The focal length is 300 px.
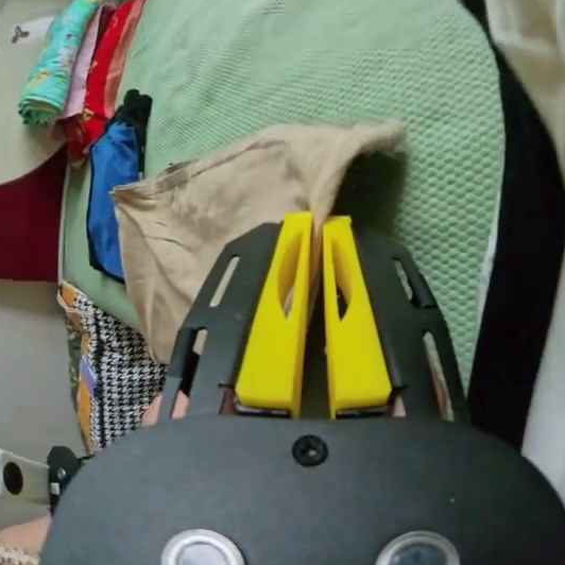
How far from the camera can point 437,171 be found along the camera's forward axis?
170 mm

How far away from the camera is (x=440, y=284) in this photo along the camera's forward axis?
18.1 cm

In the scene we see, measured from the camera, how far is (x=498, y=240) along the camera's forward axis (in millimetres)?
109

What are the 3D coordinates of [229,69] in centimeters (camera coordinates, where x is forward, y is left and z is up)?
(32.4, 7.9, 27.6)

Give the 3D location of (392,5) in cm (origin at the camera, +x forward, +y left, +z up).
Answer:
(16.7, -8.9, 23.4)

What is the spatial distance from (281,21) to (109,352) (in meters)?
0.994

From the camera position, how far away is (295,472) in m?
0.049

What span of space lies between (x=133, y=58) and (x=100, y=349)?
901 millimetres

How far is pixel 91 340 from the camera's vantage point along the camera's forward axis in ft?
2.826

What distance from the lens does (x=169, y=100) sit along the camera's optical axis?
17.37 inches

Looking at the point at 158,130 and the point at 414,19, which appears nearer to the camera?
the point at 414,19

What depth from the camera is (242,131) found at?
0.314 meters

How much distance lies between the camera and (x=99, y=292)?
2.491 ft

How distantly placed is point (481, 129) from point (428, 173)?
48mm

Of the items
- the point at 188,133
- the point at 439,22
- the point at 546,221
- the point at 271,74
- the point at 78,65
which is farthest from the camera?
the point at 78,65

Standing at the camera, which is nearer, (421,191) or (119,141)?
(421,191)

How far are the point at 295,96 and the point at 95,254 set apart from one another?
24.86 inches

